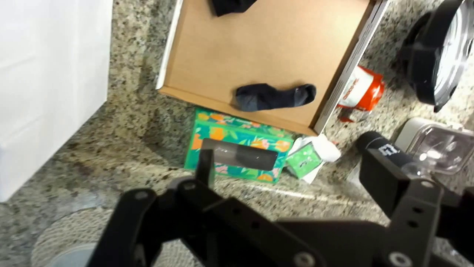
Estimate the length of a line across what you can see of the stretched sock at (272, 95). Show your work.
Actual size ≈ 19.7 cm
Endpoints: (232, 100), (316, 90)
Size in pixels = √((316 - 232)² + (100 - 90)²) = 85 px
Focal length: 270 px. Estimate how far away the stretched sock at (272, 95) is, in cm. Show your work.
Depth = focal length · actual size / size in pixels = 270 · 19.7 / 85 = 62.6 cm
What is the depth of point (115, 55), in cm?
57.3
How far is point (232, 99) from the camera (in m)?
0.644
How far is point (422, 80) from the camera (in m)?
0.537
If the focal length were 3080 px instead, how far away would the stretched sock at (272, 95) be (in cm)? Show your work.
Depth = focal length · actual size / size in pixels = 3080 · 19.7 / 85 = 713.8 cm
